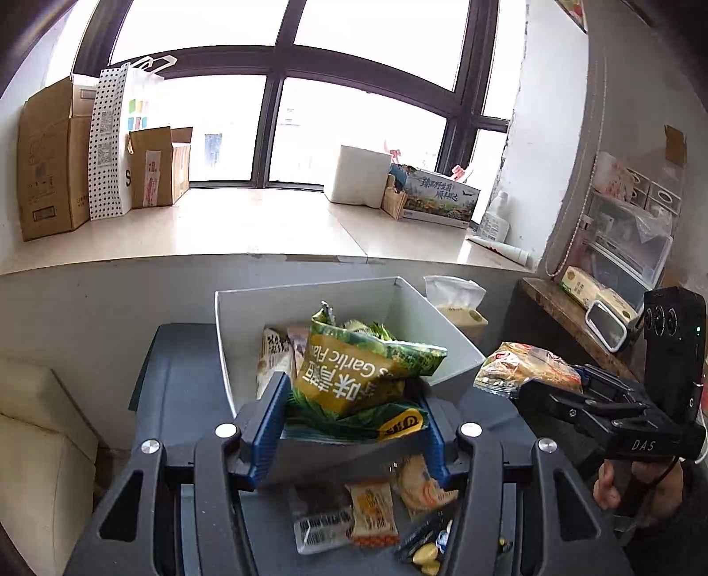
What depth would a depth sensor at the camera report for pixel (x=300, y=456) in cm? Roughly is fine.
22 cm
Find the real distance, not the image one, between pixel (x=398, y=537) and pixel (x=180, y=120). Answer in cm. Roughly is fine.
113 cm
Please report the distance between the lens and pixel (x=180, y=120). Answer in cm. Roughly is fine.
61 cm
